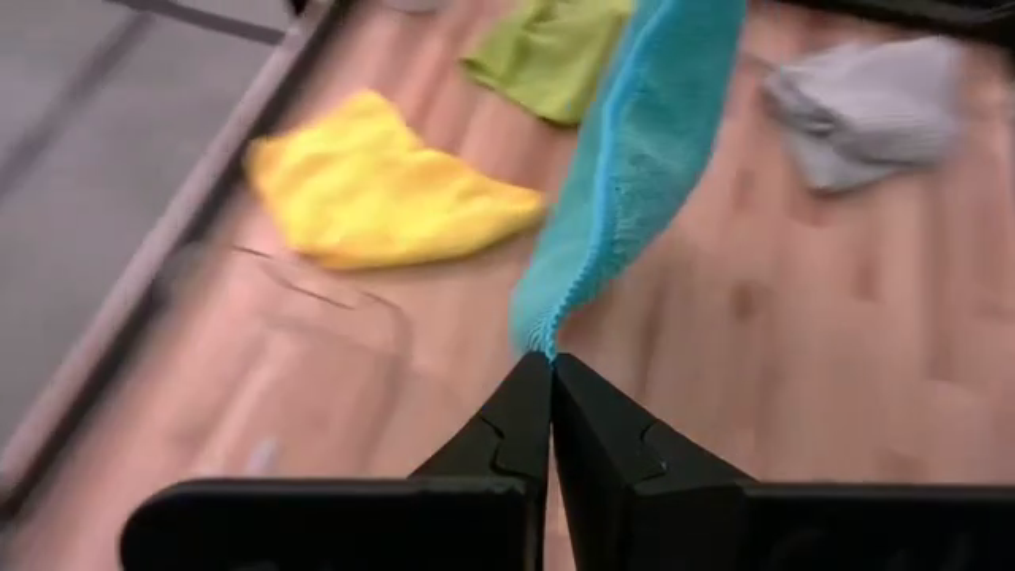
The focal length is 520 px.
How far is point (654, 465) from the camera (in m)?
0.061
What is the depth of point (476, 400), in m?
0.422
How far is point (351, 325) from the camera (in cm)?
44.2
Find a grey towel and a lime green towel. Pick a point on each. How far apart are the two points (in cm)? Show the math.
Grey towel: at (865, 100), depth ≈ 51.2 cm
Lime green towel: at (541, 57), depth ≈ 53.7 cm
Offset in the image plane ≈ 32.9 cm
Depth offset = 53.7 − 51.2 = 2.5 cm
Total distance = √(offset in the image plane² + depth offset²) = √(32.9² + 2.5²) = 33.0 cm
